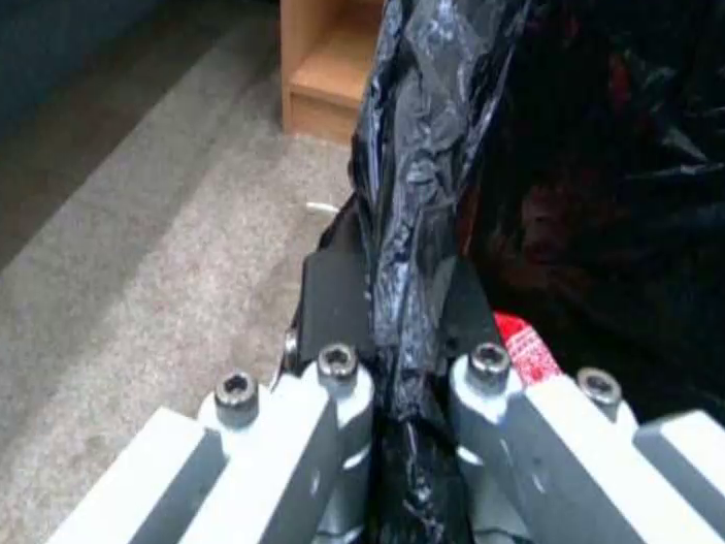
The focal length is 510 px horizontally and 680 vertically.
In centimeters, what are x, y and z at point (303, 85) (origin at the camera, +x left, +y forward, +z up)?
(8.9, 74.7, 21.0)

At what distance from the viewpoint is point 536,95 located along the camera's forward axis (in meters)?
0.17

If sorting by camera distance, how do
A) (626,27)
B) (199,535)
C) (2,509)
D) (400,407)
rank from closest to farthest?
(199,535)
(400,407)
(626,27)
(2,509)

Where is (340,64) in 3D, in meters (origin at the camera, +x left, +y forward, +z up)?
(0.035, 0.787, 0.245)

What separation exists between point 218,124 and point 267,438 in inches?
30.29

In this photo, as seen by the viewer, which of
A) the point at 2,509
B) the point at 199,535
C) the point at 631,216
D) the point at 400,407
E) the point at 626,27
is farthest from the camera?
the point at 2,509

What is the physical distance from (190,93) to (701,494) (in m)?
0.88

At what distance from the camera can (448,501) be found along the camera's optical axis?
3.72 inches

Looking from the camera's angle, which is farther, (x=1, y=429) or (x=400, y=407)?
(x=1, y=429)

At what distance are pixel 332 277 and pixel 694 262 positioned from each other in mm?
161

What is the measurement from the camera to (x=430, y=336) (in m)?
0.10

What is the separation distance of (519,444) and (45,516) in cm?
47.0

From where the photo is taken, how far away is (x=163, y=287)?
58.2cm

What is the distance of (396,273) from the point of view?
0.343 feet

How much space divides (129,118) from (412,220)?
2.642 feet

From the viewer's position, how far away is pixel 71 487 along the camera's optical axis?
43.9 centimetres

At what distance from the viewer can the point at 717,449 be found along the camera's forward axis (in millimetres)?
78

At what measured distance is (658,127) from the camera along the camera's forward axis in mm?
185

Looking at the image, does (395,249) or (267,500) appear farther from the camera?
(395,249)

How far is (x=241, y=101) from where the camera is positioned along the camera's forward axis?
0.84 metres

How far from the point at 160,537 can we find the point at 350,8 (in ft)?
3.09

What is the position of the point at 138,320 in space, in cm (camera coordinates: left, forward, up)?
(25.0, 55.3, -4.1)

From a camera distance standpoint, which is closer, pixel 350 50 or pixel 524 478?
pixel 524 478
